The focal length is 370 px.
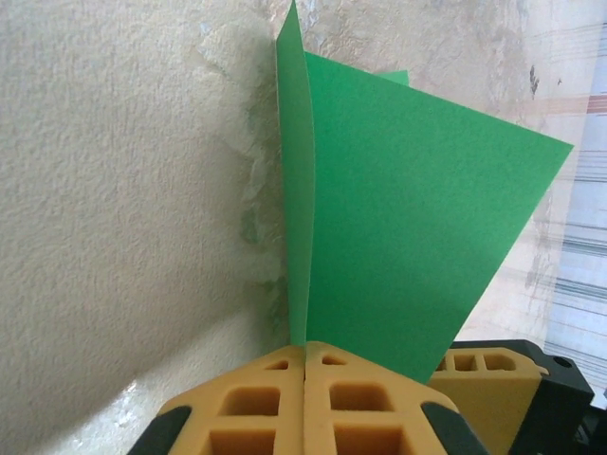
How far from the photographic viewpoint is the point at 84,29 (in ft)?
0.23

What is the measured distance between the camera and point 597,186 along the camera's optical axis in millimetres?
559

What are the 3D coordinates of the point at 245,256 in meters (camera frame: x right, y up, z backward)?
(-0.016, -0.009, -0.109)

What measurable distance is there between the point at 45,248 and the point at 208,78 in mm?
53

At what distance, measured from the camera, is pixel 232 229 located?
104 millimetres

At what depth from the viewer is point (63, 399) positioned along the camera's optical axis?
0.08 metres

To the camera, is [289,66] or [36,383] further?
[289,66]

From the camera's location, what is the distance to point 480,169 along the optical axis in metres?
0.11

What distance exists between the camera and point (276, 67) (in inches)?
4.17

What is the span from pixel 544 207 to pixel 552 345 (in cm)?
33.2

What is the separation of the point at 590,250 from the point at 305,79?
0.66 m

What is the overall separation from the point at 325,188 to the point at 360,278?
0.100 ft

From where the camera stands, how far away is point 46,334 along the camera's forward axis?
74mm

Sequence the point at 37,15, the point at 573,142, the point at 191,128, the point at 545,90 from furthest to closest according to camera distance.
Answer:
the point at 573,142
the point at 545,90
the point at 191,128
the point at 37,15

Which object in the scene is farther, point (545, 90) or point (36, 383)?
point (545, 90)

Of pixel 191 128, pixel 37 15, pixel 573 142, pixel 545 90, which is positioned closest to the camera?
pixel 37 15

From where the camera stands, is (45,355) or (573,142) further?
(573,142)

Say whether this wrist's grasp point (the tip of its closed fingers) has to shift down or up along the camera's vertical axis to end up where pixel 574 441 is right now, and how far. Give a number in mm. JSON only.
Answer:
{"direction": "down", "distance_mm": 41}

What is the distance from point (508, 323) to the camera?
37.8 centimetres

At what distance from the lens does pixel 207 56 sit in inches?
3.55

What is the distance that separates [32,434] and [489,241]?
0.12 meters

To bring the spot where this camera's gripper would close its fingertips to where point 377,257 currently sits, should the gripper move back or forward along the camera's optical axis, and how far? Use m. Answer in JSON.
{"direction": "forward", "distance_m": 0.021}

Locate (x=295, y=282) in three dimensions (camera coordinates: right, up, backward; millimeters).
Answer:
(-1, -17, -112)

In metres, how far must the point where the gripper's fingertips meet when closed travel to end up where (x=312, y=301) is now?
0.03

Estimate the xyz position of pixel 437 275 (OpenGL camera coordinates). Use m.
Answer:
(0.043, -0.016, -0.114)

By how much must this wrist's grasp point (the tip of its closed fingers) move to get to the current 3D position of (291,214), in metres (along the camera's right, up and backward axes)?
(-0.003, 0.037, -0.017)
